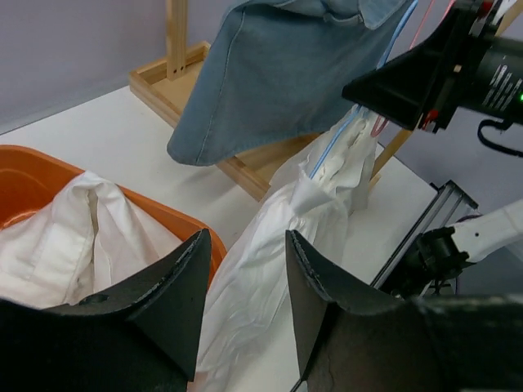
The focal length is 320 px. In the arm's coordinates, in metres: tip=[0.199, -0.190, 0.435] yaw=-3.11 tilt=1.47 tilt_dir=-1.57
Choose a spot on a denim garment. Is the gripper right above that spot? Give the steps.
Denim garment: at (280, 63)
Where the gripper would land: (188, 356)
Gap right in the image ≈ 0.066 m
Gap up in the image ≈ 0.354 m
Image right, in the arm's axes = (cos(yaw), sin(yaw)) = (cos(-3.11), sin(-3.11)) = (-1.000, -0.032)
Image up, in the arm's axes = (-sin(yaw), cos(yaw)) = (0.032, -1.000)
Move = gap right × image right + gap up × image up = 0.066 × (-1.000, -0.032) + 0.354 × (0.032, -1.000) = (-0.055, -0.356) m
Target = tip + move = (0.199, -0.190) + (-0.055, -0.356) = (0.144, -0.546) m
Distance to move = √((-0.055)² + (-0.356)²) = 0.360 m
Lined up (within 0.02 m)? 0.360 ≥ 0.02, so no
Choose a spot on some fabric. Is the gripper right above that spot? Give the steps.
Fabric: at (90, 240)
Where the gripper would land: (188, 356)
Gap right in the image ≈ -0.152 m
Gap up in the image ≈ 0.118 m
Image right, in the arm's axes = (cos(yaw), sin(yaw)) = (cos(-3.11), sin(-3.11)) = (-1.000, -0.032)
Image up, in the arm's axes = (-sin(yaw), cos(yaw)) = (0.032, -1.000)
Move = gap right × image right + gap up × image up = -0.152 × (-1.000, -0.032) + 0.118 × (0.032, -1.000) = (0.156, -0.113) m
Target = tip + move = (0.199, -0.190) + (0.156, -0.113) = (0.355, -0.303) m
Distance to move = √(0.156² + (-0.113)²) = 0.193 m
Lined up (within 0.02 m)? 0.193 ≥ 0.02, so no
